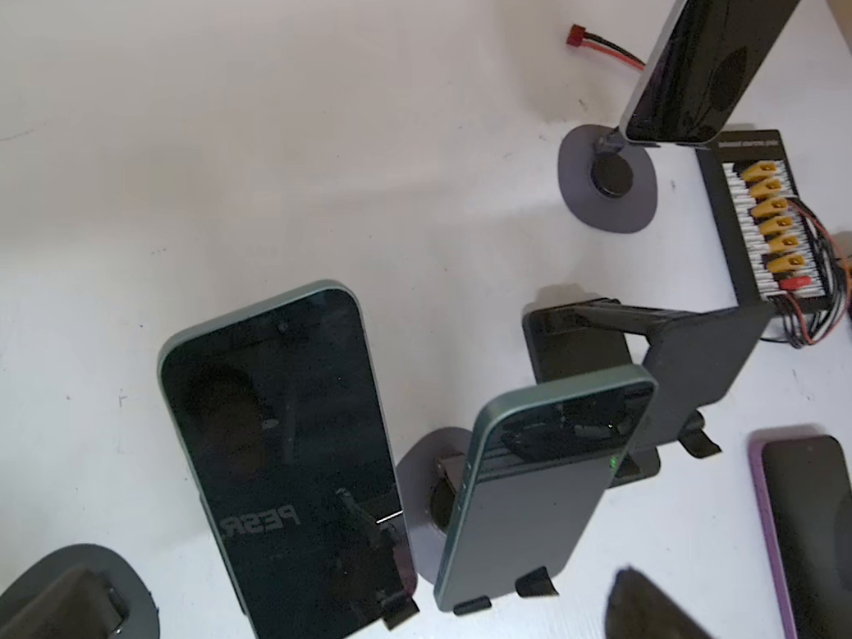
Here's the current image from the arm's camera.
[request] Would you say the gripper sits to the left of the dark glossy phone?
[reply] no
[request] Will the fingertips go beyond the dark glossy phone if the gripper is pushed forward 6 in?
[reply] yes
